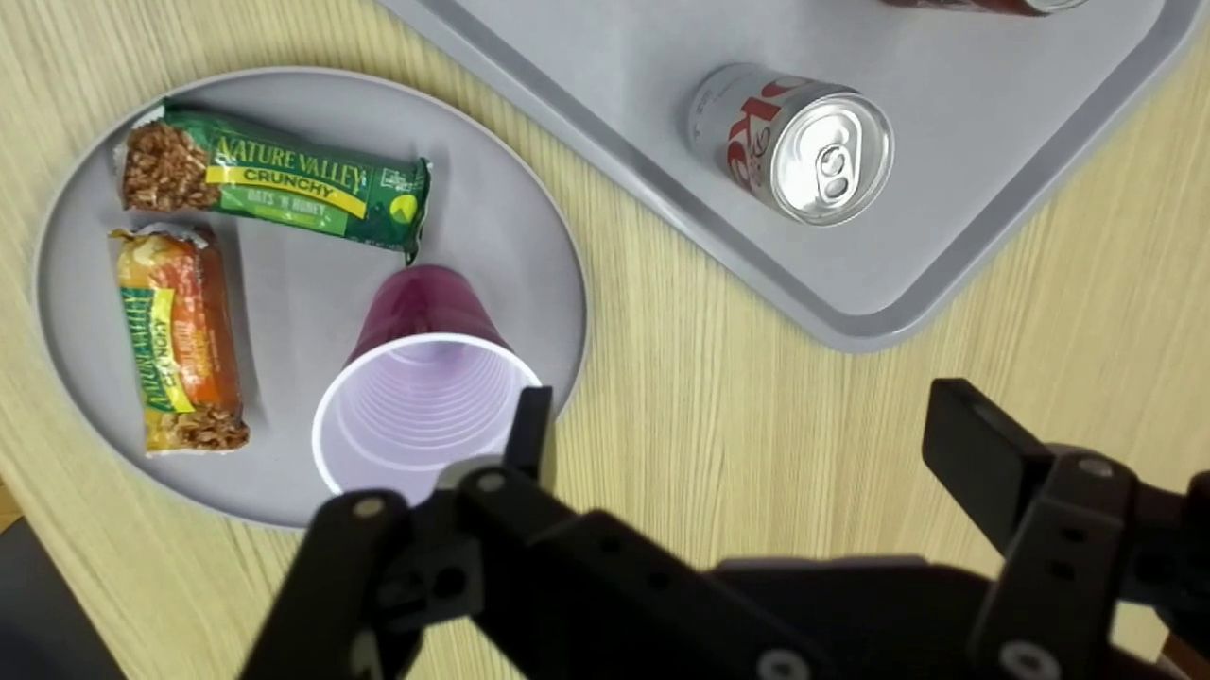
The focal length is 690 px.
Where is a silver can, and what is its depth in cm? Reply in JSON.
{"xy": [796, 135], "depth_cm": 27.3}
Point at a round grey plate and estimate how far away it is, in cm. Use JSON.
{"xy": [304, 277], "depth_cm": 35.5}
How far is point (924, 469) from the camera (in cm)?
51.9
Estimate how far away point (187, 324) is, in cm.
32.1
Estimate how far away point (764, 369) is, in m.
0.446
